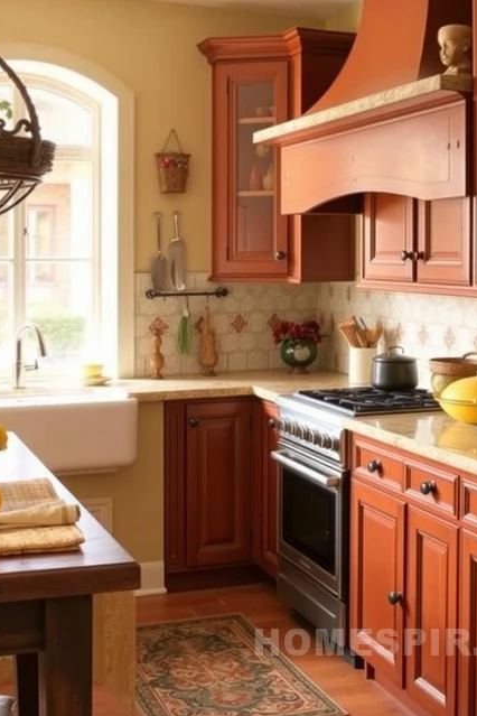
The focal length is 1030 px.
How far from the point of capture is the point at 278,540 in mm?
4448

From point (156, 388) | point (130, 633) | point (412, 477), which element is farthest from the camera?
point (156, 388)

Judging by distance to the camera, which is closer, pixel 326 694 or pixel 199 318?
pixel 326 694

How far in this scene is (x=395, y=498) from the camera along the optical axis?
11.3ft

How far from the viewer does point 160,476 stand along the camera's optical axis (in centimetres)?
474

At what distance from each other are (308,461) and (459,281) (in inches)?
38.3

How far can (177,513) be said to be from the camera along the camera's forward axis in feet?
15.5

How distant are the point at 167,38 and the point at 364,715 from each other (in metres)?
3.19

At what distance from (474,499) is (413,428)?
513mm

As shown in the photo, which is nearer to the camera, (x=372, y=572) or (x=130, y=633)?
(x=130, y=633)

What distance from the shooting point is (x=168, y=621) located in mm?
4397

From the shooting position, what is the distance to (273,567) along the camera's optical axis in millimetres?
4624

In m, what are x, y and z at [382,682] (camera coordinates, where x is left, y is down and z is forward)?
(-0.51, 1.15, 3.71)

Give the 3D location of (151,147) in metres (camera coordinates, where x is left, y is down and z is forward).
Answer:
(0.42, -1.03, 4.98)

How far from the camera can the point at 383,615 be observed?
3.59 m

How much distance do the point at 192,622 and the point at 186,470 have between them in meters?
0.68

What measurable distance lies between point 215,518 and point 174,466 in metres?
0.32

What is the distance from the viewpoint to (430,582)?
10.7 feet

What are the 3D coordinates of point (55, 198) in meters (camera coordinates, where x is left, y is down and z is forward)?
(0.90, -0.78, 5.06)

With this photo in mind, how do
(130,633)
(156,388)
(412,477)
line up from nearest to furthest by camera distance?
1. (130,633)
2. (412,477)
3. (156,388)

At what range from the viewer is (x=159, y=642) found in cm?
414

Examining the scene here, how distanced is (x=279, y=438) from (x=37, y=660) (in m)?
1.73

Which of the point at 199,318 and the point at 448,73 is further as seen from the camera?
the point at 199,318
